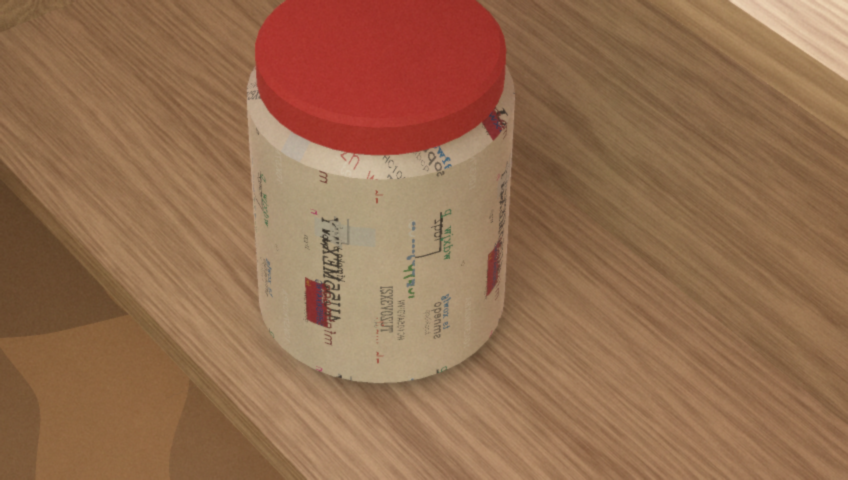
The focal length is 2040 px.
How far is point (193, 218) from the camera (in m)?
0.762
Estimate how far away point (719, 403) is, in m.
0.696
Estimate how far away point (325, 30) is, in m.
0.653
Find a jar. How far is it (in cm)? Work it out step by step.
Pixel: (381, 182)
Edge pixels: (252, 191), (509, 191)
Size in pixels = 509 - 252 = 257 px
True size ~ 8.4 cm
Distance from the camera = focal length * true size / size in pixels = 2040 * 8.4 / 257 = 66.7 cm
